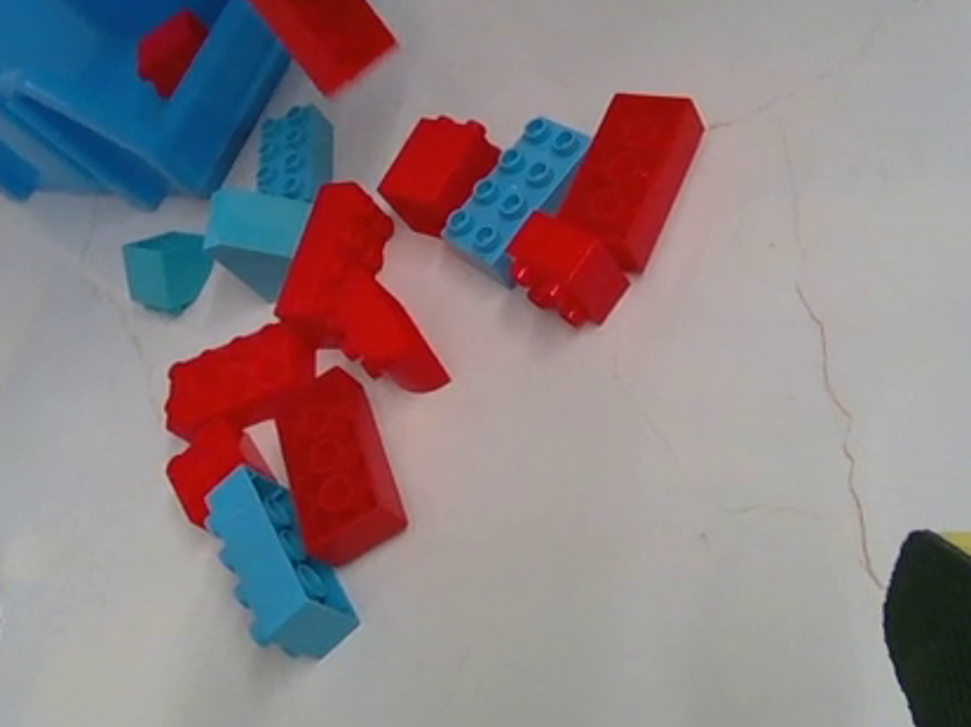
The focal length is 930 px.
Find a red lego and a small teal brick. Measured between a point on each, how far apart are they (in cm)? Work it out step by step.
Red lego: pixel (636, 165), depth ≈ 32.9 cm
Small teal brick: pixel (531, 177), depth ≈ 35.4 cm
Difference across the image ≈ 3.5 cm
Depth difference = 35.4 - 32.9 = 2.5 cm
Total distance = sqrt(difference across the image^2 + depth difference^2) = sqrt(3.5^2 + 2.5^2) = 4.3 cm
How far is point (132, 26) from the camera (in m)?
0.625
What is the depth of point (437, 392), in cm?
34.7
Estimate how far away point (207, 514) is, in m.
0.346
